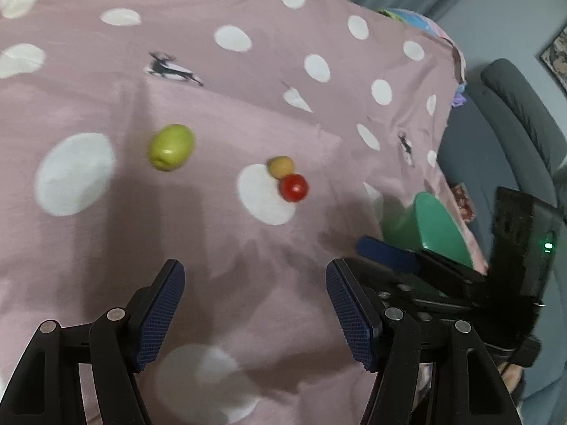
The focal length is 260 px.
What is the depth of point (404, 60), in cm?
55.4
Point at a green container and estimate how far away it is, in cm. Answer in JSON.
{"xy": [404, 231], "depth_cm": 26.4}
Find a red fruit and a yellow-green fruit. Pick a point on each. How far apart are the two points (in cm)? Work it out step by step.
Red fruit: at (293, 186), depth ~ 26.1 cm
Yellow-green fruit: at (281, 165), depth ~ 27.0 cm
Gap in the image plane ~ 2.5 cm
Depth gap = 27.0 - 26.1 = 0.9 cm
Straight-line distance = sqrt(gap in the image plane**2 + depth gap**2) = sqrt(2.5**2 + 0.9**2) = 2.7 cm
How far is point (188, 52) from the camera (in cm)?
32.8
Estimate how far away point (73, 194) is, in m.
0.143
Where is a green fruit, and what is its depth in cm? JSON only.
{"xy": [171, 147], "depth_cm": 19.8}
